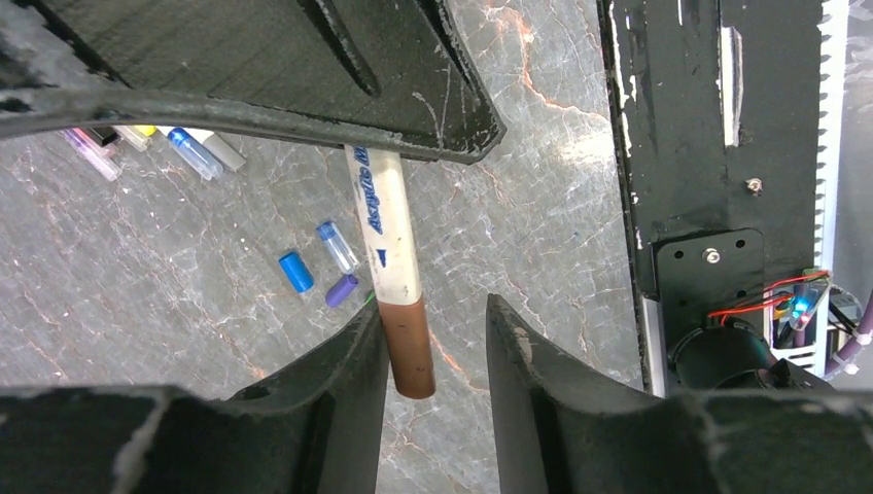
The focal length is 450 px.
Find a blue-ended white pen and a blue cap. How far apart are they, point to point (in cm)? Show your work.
Blue-ended white pen: at (189, 148), depth ~ 32.4 cm
Blue cap: at (292, 265), depth ~ 34.9 cm
Difference across the image ~ 10.9 cm
Depth difference = 34.9 - 32.4 = 2.5 cm
Total distance = sqrt(difference across the image**2 + depth difference**2) = sqrt(10.9**2 + 2.5**2) = 11.2 cm
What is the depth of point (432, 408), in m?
0.404
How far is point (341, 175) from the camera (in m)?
0.328
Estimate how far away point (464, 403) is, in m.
0.398
